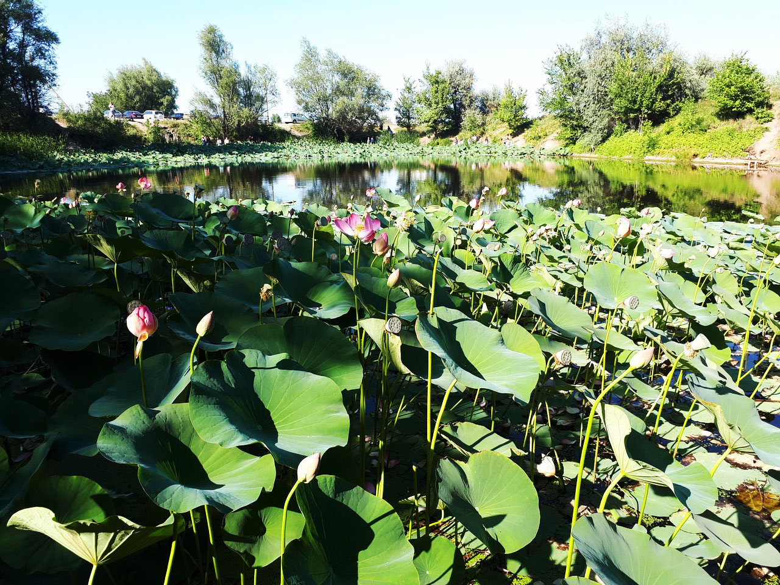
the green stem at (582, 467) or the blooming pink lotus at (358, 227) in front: green stem
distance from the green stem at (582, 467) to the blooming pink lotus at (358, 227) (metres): 1.14
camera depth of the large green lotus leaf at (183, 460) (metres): 1.62
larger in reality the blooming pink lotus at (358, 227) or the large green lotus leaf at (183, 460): large green lotus leaf
